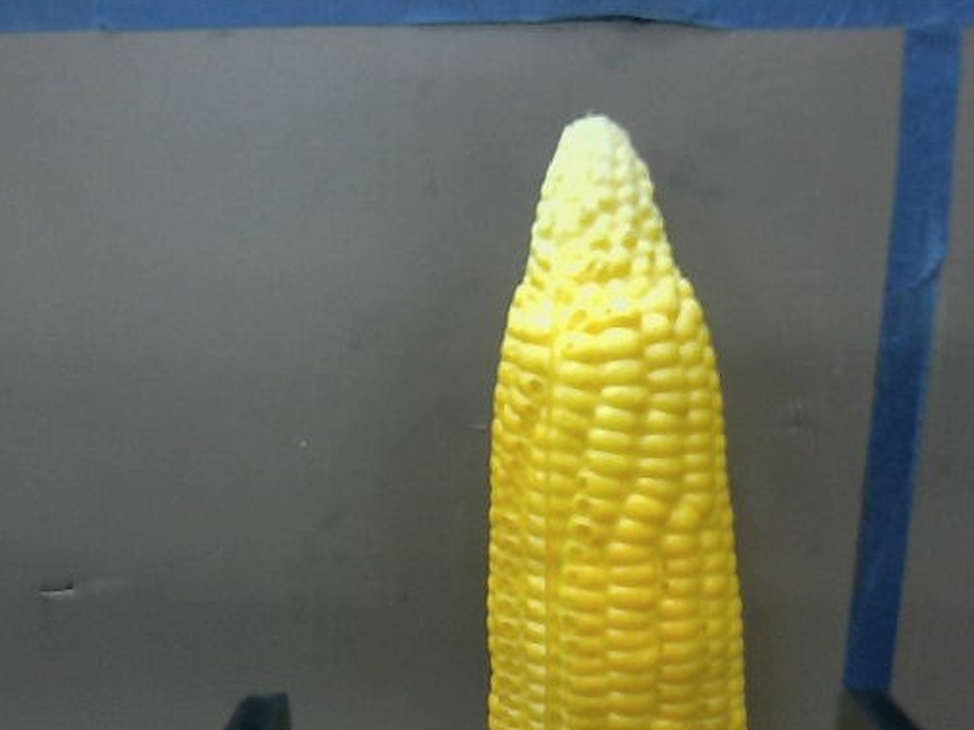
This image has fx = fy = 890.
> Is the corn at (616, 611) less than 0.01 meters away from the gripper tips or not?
nope
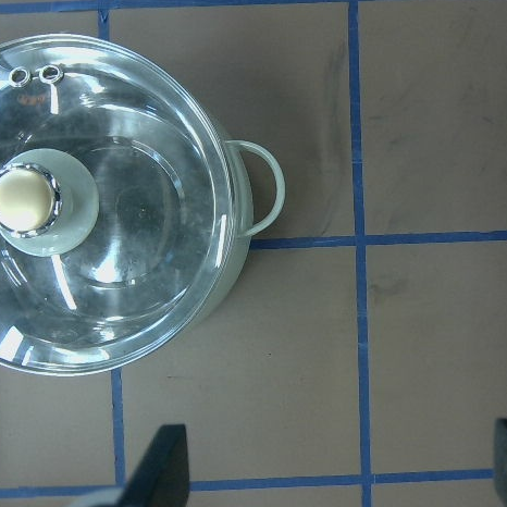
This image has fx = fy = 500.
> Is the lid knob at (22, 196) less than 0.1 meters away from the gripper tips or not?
nope
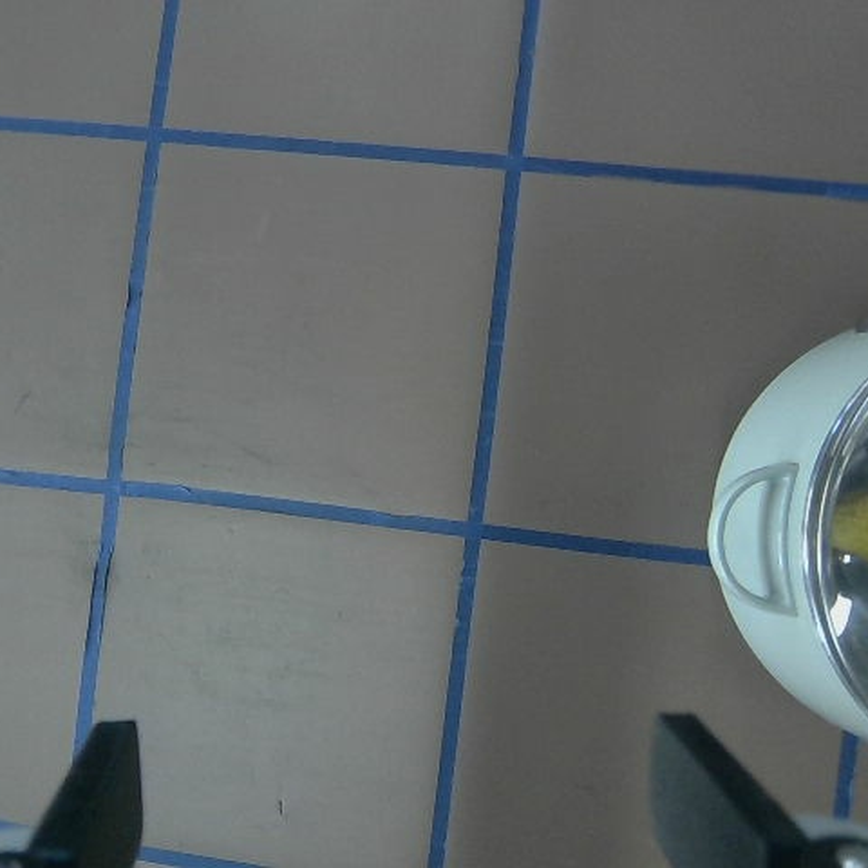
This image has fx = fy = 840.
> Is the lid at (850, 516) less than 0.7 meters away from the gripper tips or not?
yep
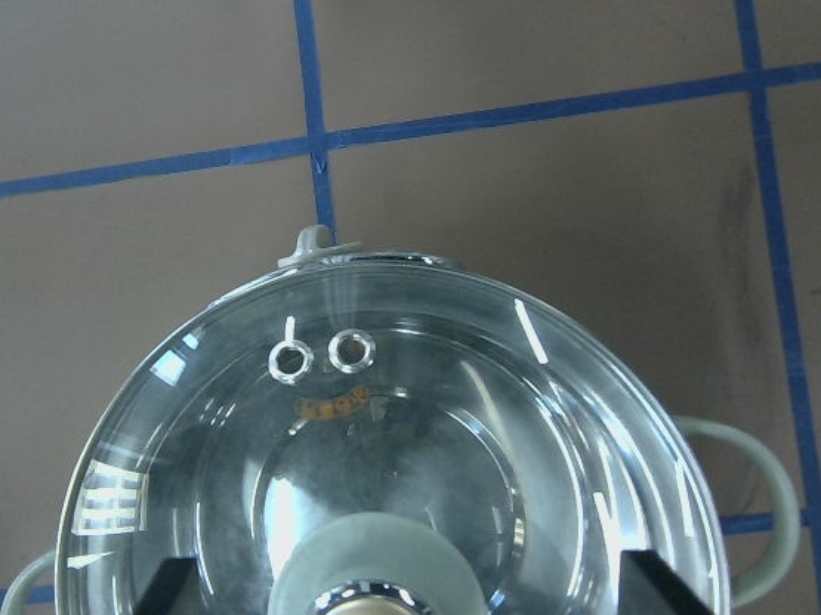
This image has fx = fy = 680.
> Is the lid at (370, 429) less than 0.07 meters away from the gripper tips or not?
nope
